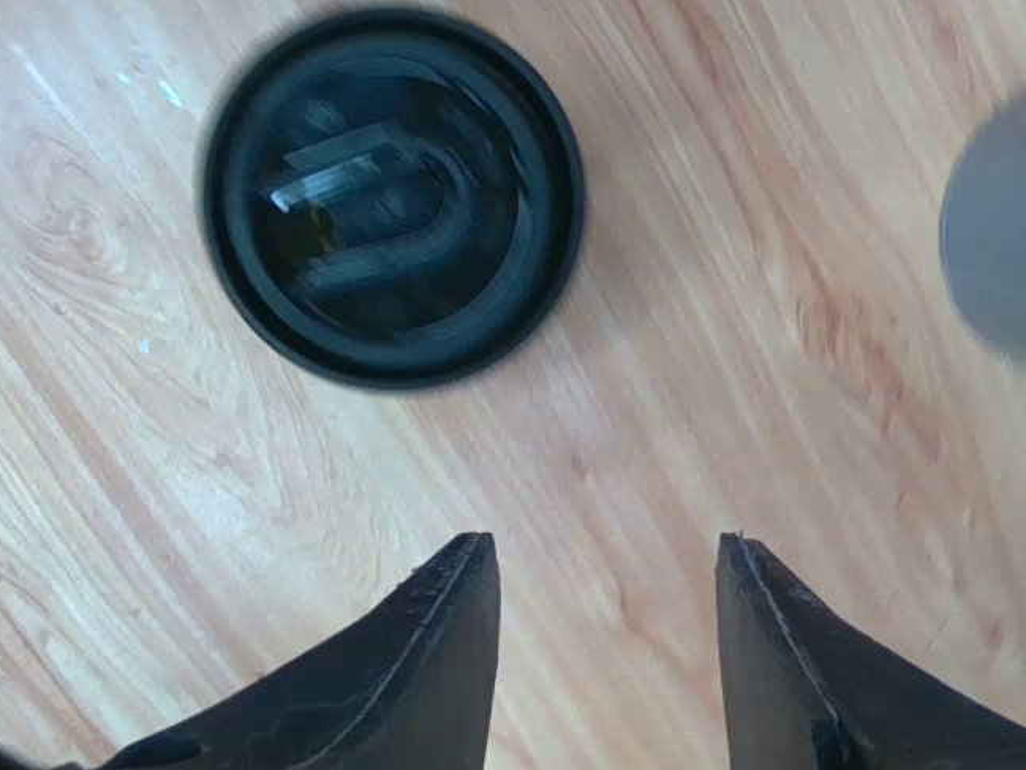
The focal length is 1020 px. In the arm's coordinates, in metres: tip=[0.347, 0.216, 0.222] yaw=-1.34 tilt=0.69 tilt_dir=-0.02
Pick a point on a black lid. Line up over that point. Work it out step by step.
Black lid: pixel (392, 182)
Spot straight below the gripper: (492, 359)
Offset right in the image ≈ -0.029 m
Offset up in the image ≈ 0.056 m
Image right, in the arm's axes = (cos(yaw), sin(yaw)) = (cos(-1.34), sin(-1.34)) = (0.229, -0.973)
Image up, in the arm's axes = (-sin(yaw), cos(yaw)) = (0.973, 0.229)
Move = offset right * image right + offset up * image up = -0.029 * (0.229, -0.973) + 0.056 * (0.973, 0.229) = (0.048, 0.041) m
Goal = tip + move = (0.347, 0.216) + (0.048, 0.041) = (0.395, 0.257) m
Length of the move = sqrt(0.048^2 + 0.041^2) = 0.063 m
Lined up before the move (within 0.02 m)? 0.063 >= 0.02, so no
